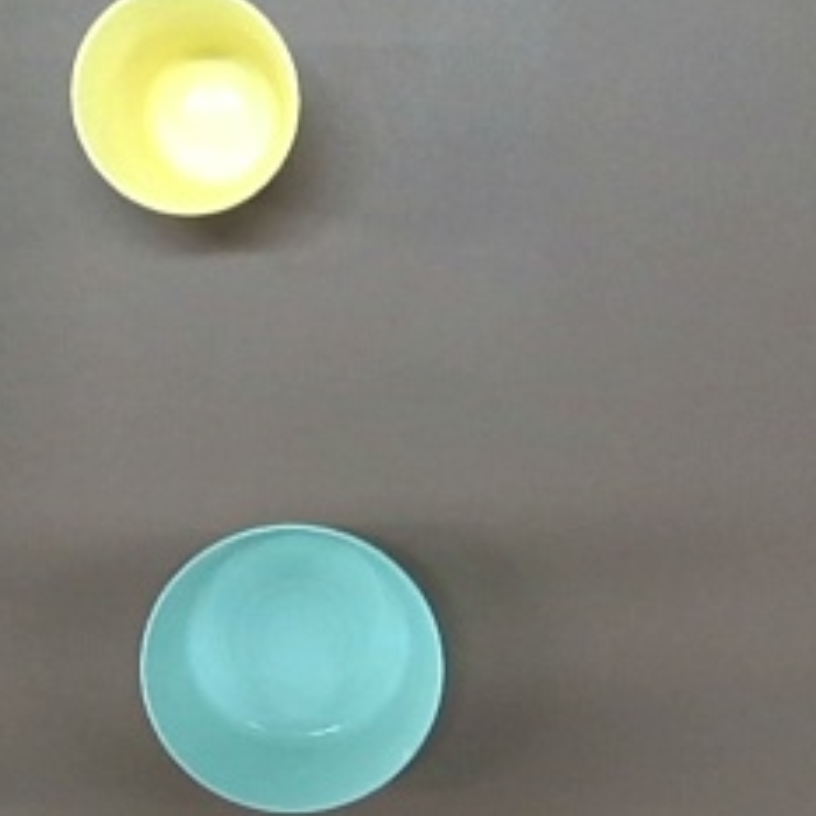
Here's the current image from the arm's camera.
By my estimate, the yellow cup at [187, 99] is 20.8 inches from the camera.
Measured across, the pale green bowl at [292, 670] comes to 4.8 inches.
The distance between the camera and the pale green bowl at [292, 670] comes out to 22.7 inches.
